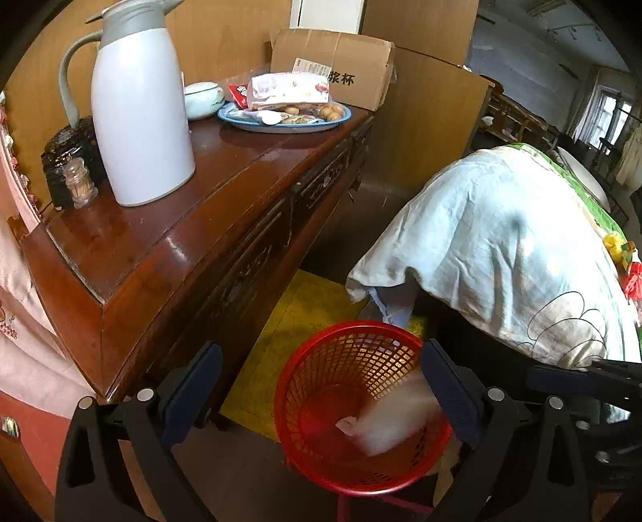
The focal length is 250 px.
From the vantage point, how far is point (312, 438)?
331 mm

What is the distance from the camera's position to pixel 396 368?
0.334m

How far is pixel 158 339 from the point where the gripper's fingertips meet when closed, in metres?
0.165

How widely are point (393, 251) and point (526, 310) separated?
167 mm

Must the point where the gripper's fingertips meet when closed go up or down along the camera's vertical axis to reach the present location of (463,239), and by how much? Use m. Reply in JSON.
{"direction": "up", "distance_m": 0.070}

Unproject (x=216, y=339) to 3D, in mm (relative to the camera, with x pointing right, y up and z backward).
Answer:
(-152, -95, -323)

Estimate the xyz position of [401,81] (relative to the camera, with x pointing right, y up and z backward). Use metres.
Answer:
(0.296, 0.728, -0.697)

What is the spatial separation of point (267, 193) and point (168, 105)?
18.6 centimetres

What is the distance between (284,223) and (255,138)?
0.613ft

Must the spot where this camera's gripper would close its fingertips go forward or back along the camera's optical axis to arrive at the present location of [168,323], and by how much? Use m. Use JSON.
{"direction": "forward", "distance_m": 0.067}

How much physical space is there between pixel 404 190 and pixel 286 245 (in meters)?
0.797

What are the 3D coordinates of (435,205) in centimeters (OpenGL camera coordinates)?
(11.8, 7.1, -23.5)

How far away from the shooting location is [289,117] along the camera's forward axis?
1.458ft

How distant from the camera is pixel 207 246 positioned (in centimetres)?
23.8

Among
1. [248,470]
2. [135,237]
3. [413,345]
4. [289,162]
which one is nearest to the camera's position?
[135,237]

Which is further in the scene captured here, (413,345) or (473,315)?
(413,345)

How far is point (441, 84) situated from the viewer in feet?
2.116

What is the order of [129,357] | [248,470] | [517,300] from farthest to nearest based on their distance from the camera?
[248,470] → [517,300] → [129,357]

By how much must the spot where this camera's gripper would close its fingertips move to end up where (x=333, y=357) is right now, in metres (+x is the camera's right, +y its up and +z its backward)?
(0.015, -0.084, -0.206)

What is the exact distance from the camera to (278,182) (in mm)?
328

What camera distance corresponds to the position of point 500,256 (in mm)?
204

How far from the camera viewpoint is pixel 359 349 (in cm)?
33.9

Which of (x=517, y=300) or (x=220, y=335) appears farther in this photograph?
(x=220, y=335)

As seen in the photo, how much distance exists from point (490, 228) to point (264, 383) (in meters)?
0.411

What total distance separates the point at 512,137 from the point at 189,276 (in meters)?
2.093

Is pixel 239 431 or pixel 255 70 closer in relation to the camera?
pixel 239 431

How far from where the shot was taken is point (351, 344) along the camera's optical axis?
0.325 metres
